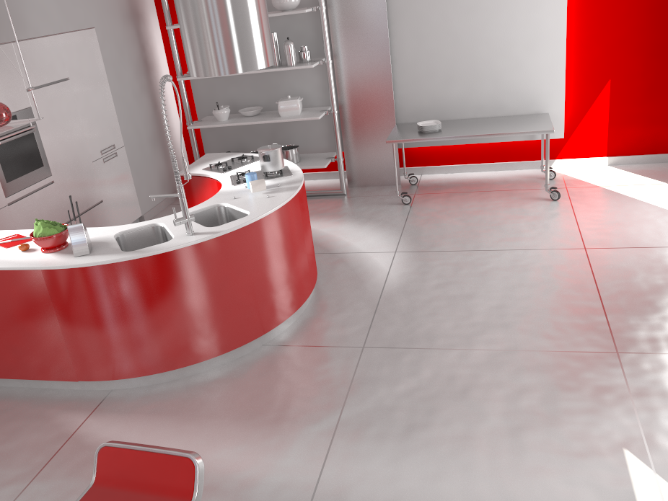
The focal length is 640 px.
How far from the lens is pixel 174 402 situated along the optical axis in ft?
12.4

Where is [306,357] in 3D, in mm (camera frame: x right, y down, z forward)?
(-177, 680, 4065)

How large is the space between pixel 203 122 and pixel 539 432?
198 inches

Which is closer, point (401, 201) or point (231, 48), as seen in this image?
point (231, 48)

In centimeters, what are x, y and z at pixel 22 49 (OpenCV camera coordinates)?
(-255, -164, 520)

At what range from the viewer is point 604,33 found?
6.38 m

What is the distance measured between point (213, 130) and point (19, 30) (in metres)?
2.55

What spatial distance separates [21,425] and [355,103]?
4.55 meters

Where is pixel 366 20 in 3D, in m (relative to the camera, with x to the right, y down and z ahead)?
(0.32, -2.32, 6.48)

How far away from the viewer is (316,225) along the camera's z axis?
20.5 feet

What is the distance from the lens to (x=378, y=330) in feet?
14.0

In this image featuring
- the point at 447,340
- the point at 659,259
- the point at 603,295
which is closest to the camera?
the point at 447,340

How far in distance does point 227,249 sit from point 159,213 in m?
3.62

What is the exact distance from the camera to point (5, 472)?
11.0 feet

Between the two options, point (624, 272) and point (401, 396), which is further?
point (624, 272)

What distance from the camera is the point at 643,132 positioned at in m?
6.67

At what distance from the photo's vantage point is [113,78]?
254 inches

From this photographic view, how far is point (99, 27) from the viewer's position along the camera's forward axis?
6.23 meters

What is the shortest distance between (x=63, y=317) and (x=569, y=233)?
155 inches

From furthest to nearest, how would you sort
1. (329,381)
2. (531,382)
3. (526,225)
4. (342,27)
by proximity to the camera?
(342,27)
(526,225)
(329,381)
(531,382)

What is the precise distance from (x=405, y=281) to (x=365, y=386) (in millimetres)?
1364

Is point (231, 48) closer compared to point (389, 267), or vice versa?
point (231, 48)

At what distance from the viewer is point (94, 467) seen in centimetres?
213
